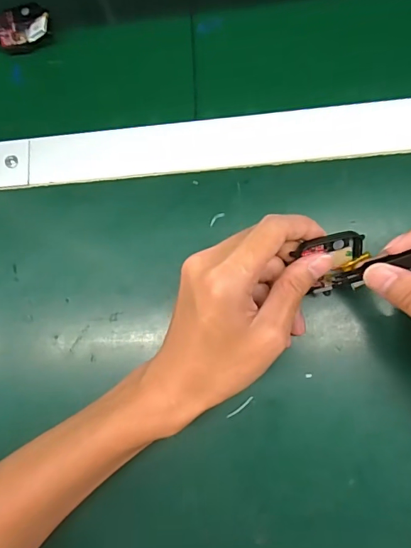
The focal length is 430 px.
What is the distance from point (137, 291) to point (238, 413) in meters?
0.115

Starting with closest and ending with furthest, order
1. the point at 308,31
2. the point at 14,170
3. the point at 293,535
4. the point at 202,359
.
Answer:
1. the point at 202,359
2. the point at 293,535
3. the point at 14,170
4. the point at 308,31

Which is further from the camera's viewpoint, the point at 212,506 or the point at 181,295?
the point at 212,506

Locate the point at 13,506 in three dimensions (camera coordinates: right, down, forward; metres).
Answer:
(-0.118, 0.144, 0.258)

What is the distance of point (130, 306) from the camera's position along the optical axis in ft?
1.046

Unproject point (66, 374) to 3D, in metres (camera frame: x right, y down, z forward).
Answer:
(-0.104, 0.075, 0.315)

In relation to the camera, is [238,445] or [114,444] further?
[238,445]

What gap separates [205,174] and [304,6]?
421 millimetres

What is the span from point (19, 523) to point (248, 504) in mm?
149

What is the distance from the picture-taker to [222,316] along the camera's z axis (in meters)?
0.238

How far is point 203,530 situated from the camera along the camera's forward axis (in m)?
0.296

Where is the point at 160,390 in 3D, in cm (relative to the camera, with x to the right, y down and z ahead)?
(-2.7, 7.1, 25.9)

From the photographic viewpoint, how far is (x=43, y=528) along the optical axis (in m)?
0.267

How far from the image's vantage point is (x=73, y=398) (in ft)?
1.029

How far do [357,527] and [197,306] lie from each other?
19.1cm

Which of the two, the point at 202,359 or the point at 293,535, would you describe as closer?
the point at 202,359

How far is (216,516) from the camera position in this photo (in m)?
0.297

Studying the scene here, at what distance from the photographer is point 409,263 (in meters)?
0.251

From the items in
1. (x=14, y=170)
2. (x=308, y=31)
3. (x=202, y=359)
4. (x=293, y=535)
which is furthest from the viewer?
(x=308, y=31)

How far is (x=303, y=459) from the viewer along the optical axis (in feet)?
0.965

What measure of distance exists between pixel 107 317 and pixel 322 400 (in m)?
0.166

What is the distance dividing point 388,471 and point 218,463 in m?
0.113

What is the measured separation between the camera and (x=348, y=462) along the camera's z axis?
0.291m
